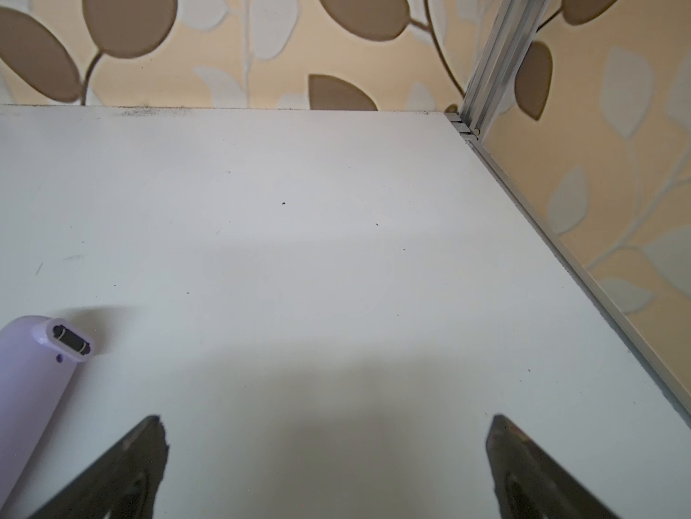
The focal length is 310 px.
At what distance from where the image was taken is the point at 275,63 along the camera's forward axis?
38.2cm

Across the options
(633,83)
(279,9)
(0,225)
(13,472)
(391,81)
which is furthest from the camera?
(391,81)

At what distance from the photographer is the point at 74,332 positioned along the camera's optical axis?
156mm

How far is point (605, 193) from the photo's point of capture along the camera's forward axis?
12.02 inches

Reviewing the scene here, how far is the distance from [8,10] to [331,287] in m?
0.42

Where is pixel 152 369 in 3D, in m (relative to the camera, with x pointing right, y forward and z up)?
(-0.108, 0.168, -0.057)

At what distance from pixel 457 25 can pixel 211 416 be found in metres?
0.48

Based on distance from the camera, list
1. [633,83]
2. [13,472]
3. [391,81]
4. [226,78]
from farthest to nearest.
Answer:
1. [391,81]
2. [226,78]
3. [633,83]
4. [13,472]

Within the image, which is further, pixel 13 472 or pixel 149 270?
pixel 149 270

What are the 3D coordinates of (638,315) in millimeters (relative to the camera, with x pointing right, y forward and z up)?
(249, 283, -45)

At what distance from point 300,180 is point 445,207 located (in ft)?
0.46

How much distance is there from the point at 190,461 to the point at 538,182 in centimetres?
41.0

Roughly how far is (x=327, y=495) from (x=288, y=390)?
0.164 ft

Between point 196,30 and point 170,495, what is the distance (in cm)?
40.5

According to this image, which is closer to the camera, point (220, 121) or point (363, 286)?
point (363, 286)

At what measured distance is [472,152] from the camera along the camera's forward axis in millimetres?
384

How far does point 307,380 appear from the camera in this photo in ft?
0.58

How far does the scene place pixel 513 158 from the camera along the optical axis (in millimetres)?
405

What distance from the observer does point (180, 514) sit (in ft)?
0.44

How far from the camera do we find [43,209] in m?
0.23

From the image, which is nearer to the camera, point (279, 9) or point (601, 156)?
point (601, 156)

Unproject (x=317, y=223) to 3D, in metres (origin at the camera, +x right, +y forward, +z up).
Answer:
(-0.025, 0.265, 0.029)

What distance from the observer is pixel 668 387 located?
0.770 ft
